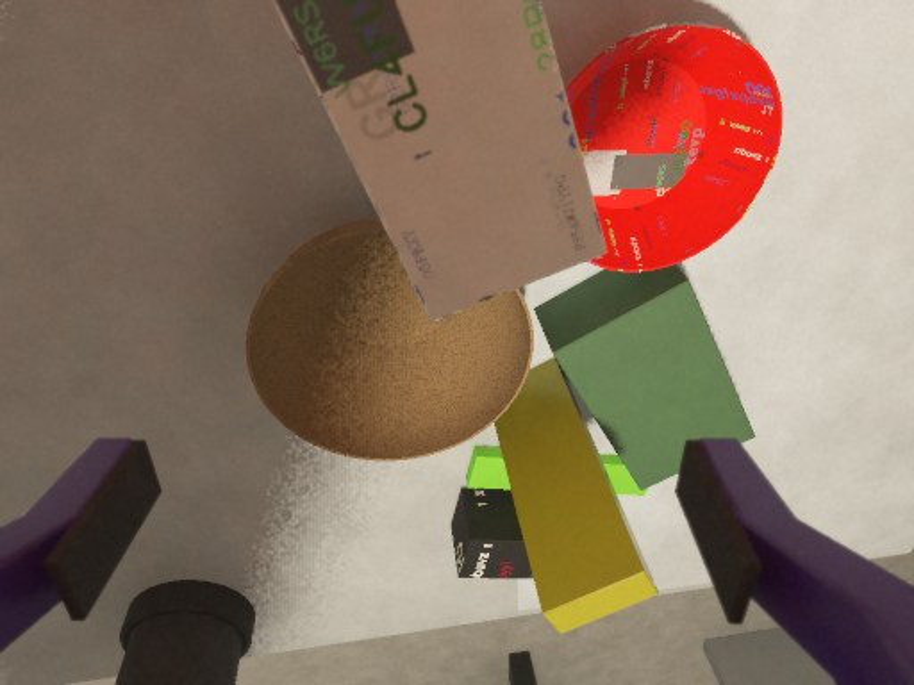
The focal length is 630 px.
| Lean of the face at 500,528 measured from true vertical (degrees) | 0 |
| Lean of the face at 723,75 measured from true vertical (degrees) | 30 |
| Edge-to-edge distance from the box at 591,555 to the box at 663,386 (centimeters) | 0.5 |
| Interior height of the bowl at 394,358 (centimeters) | 5.3 |
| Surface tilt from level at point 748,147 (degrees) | 62 |
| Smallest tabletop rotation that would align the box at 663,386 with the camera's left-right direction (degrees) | 59 |
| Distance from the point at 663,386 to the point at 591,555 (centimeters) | 10.9 |
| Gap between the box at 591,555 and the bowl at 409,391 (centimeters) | 2.0 |
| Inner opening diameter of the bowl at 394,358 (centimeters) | 12.8 |
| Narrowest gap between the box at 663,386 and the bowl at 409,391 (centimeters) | 1.4 |
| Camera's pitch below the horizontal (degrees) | 55 |
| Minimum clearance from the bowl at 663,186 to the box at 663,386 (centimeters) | 0.8 |
